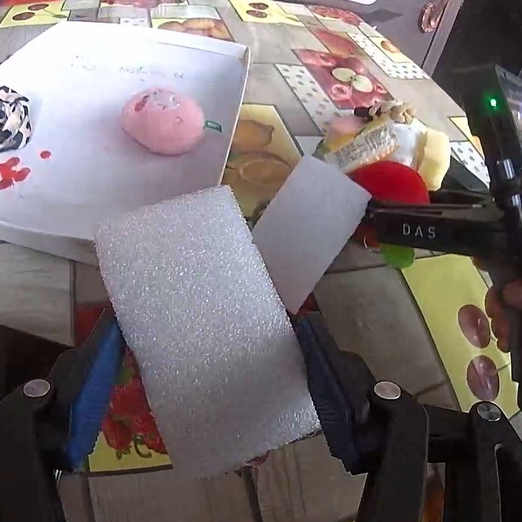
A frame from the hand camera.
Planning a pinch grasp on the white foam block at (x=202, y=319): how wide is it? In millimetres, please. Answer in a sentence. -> From the image, the width of the white foam block at (x=202, y=319) is estimated at 47 millimetres.
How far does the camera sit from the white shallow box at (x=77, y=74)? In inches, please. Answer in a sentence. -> The white shallow box at (x=77, y=74) has a depth from the camera of 15.0 inches.
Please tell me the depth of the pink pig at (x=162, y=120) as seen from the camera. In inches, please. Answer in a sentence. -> The distance from the camera to the pink pig at (x=162, y=120) is 11.0 inches.
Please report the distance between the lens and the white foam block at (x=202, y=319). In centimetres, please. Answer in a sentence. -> The distance between the lens and the white foam block at (x=202, y=319) is 10.7 centimetres.
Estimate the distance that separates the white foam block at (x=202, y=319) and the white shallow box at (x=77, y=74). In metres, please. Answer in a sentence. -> The distance of the white foam block at (x=202, y=319) from the white shallow box at (x=77, y=74) is about 0.376 metres.
